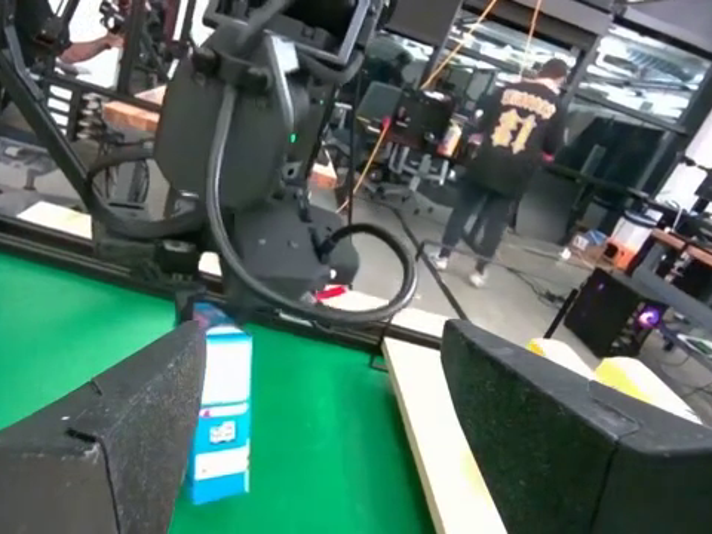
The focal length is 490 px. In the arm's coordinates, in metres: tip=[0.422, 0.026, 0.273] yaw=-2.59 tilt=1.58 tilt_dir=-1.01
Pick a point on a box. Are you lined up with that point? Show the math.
Box: pixel (220, 473)
Going straight down, the gripper lands: below the image
Gap right in the image: about 0.003 m
Gap up in the image: about 0.173 m
Image right, in the arm's axes = (cos(yaw), sin(yaw)) = (cos(-2.59), sin(-2.59)) = (-0.852, -0.524)
Image up, in the arm's axes = (-sin(yaw), cos(yaw)) = (0.524, -0.852)
Move = gap right * image right + gap up * image up = 0.003 * (-0.852, -0.524) + 0.173 * (0.524, -0.852) = (0.088, -0.149) m
Goal = tip + move = (0.422, 0.026) + (0.088, -0.149) = (0.510, -0.123) m
Length of the move = sqrt(0.088^2 + (-0.149)^2) = 0.173 m
Lined up (within 0.02 m)? 0.173 >= 0.02, so no
